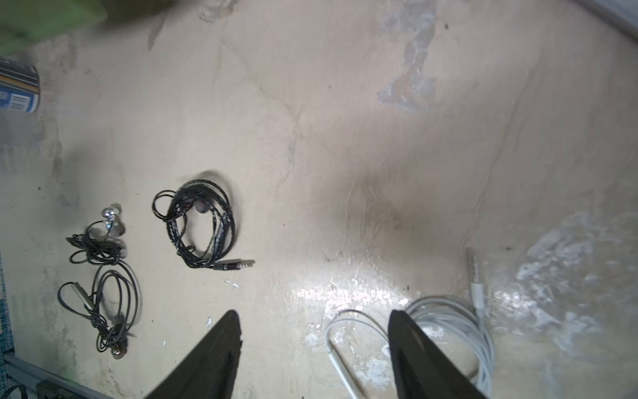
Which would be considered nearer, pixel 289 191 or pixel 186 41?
pixel 289 191

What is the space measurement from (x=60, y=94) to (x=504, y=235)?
51.9cm

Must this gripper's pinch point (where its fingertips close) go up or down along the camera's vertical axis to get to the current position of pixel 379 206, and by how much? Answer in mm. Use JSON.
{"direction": "up", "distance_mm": 46}

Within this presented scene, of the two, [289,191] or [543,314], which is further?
[289,191]

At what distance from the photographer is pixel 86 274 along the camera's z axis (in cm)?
31.3

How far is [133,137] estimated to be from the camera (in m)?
0.247

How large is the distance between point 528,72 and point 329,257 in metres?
0.144

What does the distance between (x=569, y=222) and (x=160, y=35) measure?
33.5cm

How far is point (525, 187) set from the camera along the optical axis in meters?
0.113

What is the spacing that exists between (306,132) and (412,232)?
0.309ft

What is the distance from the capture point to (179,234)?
0.208 metres

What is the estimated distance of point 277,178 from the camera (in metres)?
0.173

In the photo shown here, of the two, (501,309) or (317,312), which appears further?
(317,312)

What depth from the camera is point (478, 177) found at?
0.120 m

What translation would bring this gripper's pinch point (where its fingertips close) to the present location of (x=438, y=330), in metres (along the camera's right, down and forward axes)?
(0.073, 0.023, 0.037)

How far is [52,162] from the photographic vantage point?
33.8 cm

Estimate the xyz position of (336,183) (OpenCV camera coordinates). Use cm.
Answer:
(1.4, -0.9, 15.3)

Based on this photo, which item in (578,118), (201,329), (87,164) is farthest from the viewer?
(87,164)

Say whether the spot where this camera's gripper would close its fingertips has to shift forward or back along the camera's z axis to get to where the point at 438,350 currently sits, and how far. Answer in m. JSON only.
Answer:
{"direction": "back", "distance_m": 0.023}

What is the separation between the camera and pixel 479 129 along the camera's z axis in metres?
0.119

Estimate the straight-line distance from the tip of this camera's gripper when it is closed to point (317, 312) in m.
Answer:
0.075

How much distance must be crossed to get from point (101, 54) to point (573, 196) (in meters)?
0.438

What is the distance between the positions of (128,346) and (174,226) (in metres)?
0.193

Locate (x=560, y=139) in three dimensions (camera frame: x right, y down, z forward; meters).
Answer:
(0.117, -0.026, 0.106)

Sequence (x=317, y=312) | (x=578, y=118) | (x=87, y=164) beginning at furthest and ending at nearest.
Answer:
(x=87, y=164), (x=317, y=312), (x=578, y=118)

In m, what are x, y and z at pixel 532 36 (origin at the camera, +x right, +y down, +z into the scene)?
(0.105, -0.073, 0.108)

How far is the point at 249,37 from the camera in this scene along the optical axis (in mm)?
175
